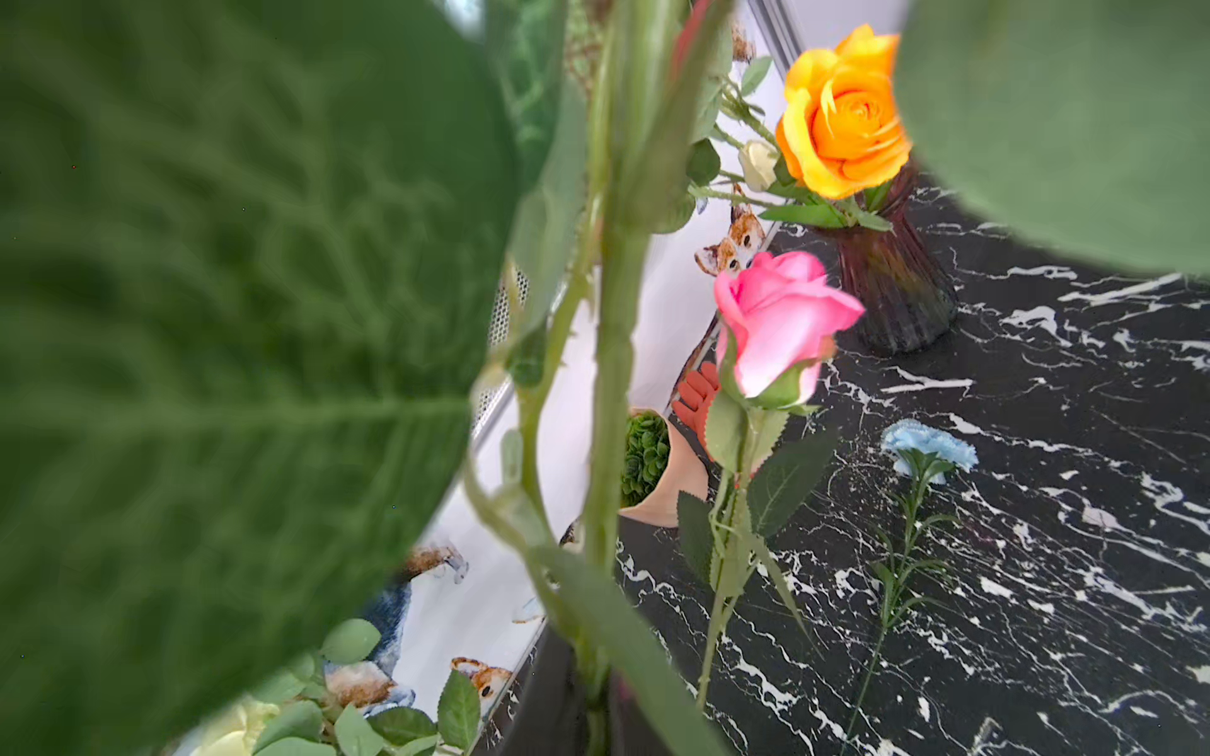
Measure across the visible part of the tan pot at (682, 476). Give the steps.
Real size ≈ 10.3 cm
Edges: (653, 525), (690, 446)
Apparent size = √((690 − 653)² + (525 − 446)²) = 87 px
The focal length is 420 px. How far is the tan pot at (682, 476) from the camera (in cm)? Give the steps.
Depth = focal length × real size ÷ apparent size = 420 × 10.3 ÷ 87 = 49.7 cm
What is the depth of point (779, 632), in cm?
44.9
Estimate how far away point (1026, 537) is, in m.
0.361
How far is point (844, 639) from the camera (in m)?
0.411
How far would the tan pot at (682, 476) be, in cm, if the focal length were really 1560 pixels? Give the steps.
Depth = focal length × real size ÷ apparent size = 1560 × 10.3 ÷ 87 = 184.7 cm
